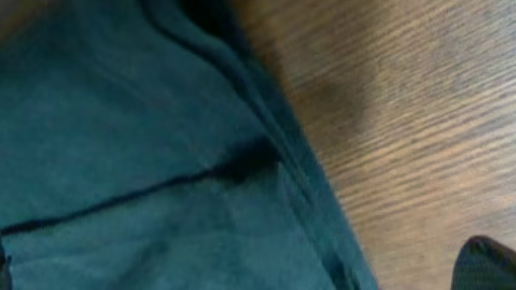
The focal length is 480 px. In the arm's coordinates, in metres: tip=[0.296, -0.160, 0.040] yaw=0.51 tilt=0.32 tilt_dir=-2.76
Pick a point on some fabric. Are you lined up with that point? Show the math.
Fabric: at (109, 145)
Where the gripper would land: (287, 140)
Gap right in the picture ≈ -0.060 m
Gap up in the picture ≈ -0.012 m
Picture right, in the arm's axes = (cos(yaw), sin(yaw)) = (cos(0.51), sin(0.51)) = (0.873, 0.488)
Picture up, in the arm's axes = (-sin(yaw), cos(yaw)) = (-0.488, 0.873)
Move = gap right · picture right + gap up · picture up = -0.060 · (0.873, 0.488) + (-0.012) · (-0.488, 0.873) = (-0.047, -0.040) m
Target = tip + move = (0.296, -0.160) + (-0.047, -0.040) = (0.249, -0.200) m
Length of the move = √((-0.047)² + (-0.040)²) = 0.062 m
Lined up (within 0.02 m)? 0.062 ≥ 0.02, so no
